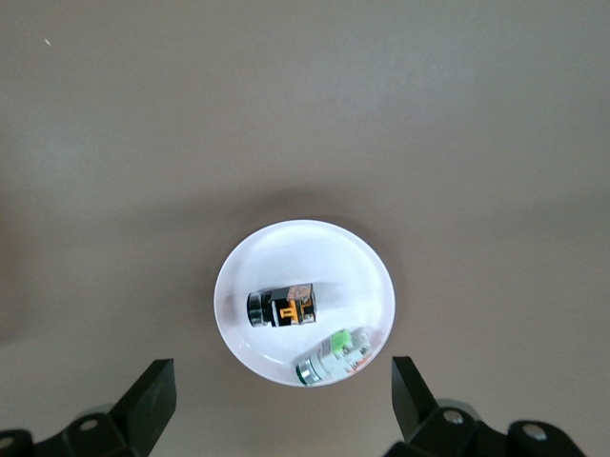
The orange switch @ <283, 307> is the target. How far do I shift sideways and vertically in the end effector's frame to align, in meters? 0.010 left / 0.039 down
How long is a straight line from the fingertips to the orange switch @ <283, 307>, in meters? 0.199
